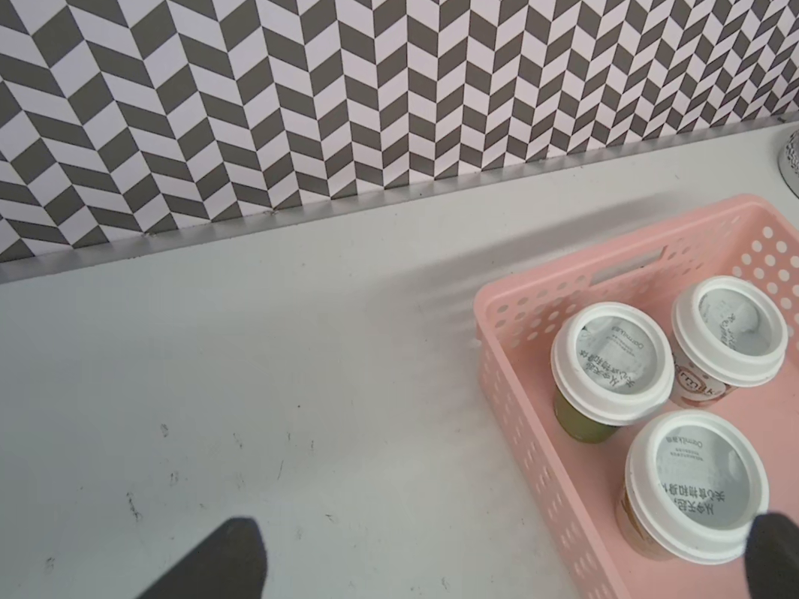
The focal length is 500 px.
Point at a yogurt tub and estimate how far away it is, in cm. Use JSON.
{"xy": [614, 373], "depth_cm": 30.2}
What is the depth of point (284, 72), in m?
0.37
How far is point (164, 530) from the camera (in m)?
0.29
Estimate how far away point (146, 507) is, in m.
0.30
